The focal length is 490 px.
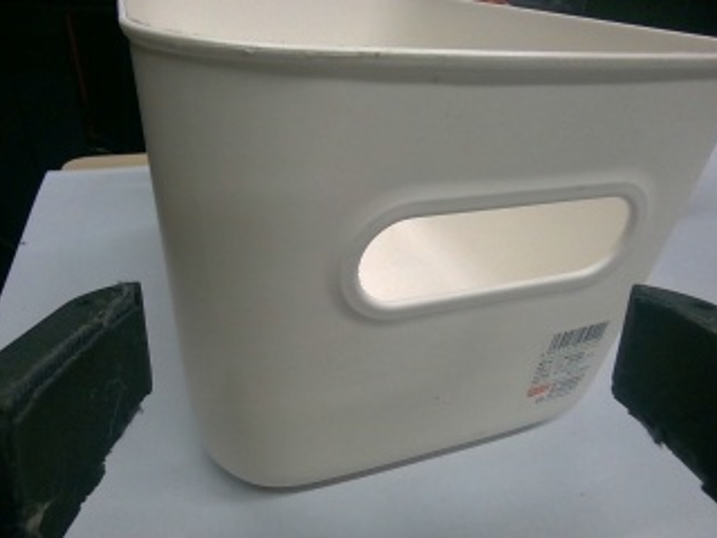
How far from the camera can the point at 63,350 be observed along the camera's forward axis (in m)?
0.064

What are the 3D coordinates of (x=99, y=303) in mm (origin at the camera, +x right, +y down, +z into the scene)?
(-42, 6, 76)

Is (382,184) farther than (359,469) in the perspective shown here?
No

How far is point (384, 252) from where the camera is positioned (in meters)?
0.333

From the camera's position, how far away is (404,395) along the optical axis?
0.164 m

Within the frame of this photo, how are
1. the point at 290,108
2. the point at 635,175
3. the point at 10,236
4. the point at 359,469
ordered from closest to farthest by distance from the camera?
the point at 290,108 < the point at 635,175 < the point at 359,469 < the point at 10,236

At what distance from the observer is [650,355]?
0.075 m

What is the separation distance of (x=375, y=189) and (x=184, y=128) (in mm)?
44

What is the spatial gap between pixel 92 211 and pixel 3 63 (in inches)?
54.16

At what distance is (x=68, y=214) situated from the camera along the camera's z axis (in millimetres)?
359

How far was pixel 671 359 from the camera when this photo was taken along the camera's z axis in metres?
0.072

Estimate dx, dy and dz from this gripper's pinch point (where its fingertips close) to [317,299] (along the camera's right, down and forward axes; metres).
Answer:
(-0.016, 0.000, 0.013)

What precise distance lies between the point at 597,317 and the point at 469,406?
57mm

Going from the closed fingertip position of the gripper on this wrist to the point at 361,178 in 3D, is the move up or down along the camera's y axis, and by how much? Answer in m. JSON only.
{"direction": "up", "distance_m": 0.028}

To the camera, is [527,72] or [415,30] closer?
[527,72]

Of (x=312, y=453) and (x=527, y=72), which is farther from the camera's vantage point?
(x=312, y=453)

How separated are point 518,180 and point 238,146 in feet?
0.236

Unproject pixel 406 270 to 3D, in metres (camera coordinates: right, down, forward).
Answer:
(0.030, 0.001, 0.314)

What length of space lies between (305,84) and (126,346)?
0.059 m

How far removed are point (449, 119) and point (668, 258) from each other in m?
0.332

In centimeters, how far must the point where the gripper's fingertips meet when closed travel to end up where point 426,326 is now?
3.9

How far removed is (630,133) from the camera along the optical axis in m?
0.135

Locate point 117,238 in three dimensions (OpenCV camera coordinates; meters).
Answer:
(-0.170, -0.021, 0.335)

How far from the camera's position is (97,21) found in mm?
1409

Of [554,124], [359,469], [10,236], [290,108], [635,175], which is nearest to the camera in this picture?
[290,108]

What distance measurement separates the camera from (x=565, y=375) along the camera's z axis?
0.195 m

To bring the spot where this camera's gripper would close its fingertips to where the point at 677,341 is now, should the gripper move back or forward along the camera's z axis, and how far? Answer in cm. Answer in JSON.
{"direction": "back", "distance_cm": 4.3}
